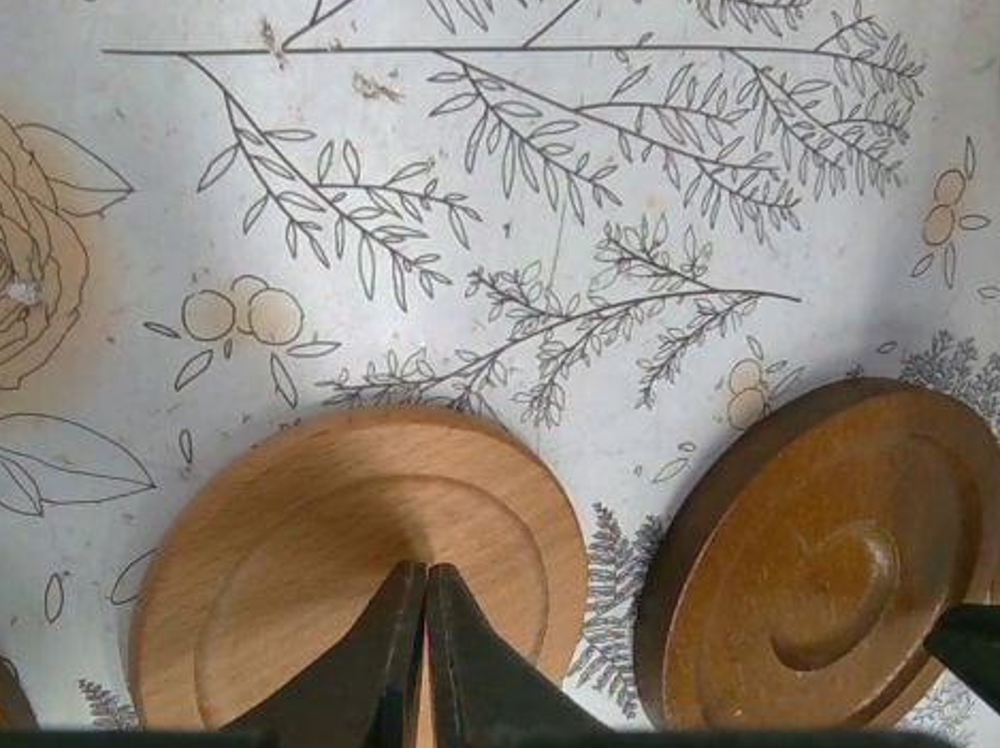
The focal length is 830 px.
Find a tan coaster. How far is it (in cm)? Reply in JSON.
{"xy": [359, 567], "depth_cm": 14.9}
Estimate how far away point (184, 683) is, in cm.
14.2
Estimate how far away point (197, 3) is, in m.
0.113
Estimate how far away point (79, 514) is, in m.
0.132
